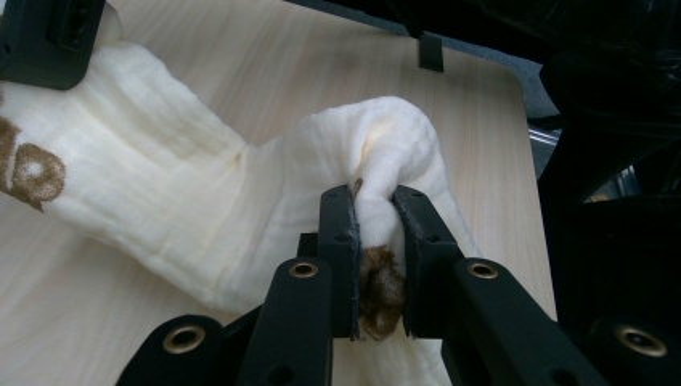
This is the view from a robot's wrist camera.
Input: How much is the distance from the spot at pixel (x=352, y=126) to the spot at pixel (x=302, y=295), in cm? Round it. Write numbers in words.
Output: Eight centimetres
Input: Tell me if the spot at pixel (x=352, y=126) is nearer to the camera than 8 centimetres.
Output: No
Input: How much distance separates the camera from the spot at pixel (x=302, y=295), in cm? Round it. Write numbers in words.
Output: Six centimetres
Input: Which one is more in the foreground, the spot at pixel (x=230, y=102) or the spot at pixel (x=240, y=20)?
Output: The spot at pixel (x=230, y=102)
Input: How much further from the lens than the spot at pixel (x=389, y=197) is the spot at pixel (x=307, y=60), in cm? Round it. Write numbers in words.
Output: Sixteen centimetres
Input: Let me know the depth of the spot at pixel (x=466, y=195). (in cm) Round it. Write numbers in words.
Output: Twenty-three centimetres
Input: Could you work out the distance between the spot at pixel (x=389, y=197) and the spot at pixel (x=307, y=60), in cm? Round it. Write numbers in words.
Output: Nineteen centimetres
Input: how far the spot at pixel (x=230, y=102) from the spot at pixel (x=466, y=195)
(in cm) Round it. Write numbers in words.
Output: Seventeen centimetres
